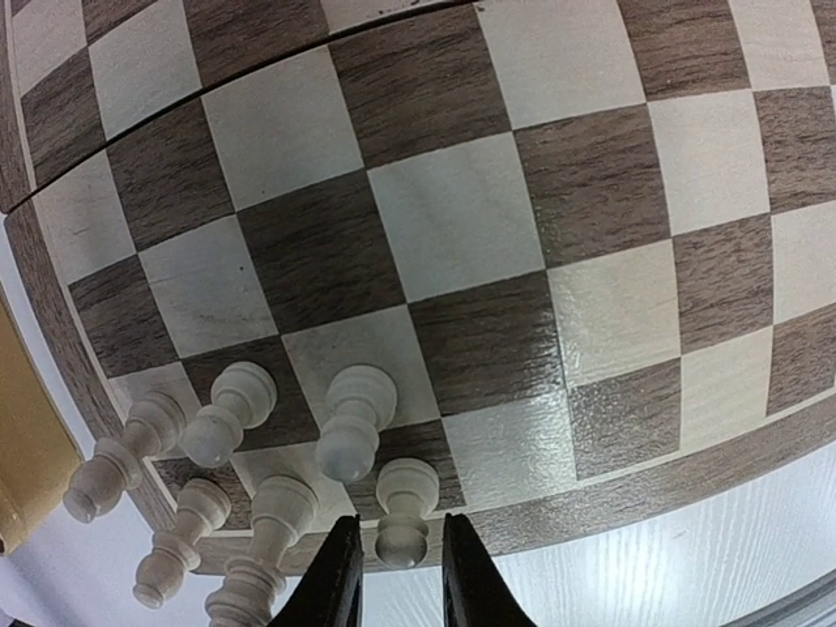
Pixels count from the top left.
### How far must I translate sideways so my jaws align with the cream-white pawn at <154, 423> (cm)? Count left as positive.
6.6

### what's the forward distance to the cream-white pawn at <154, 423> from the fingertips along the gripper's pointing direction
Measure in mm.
17

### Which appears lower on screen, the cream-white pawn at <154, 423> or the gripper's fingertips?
the gripper's fingertips

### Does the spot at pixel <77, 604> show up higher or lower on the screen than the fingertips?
lower

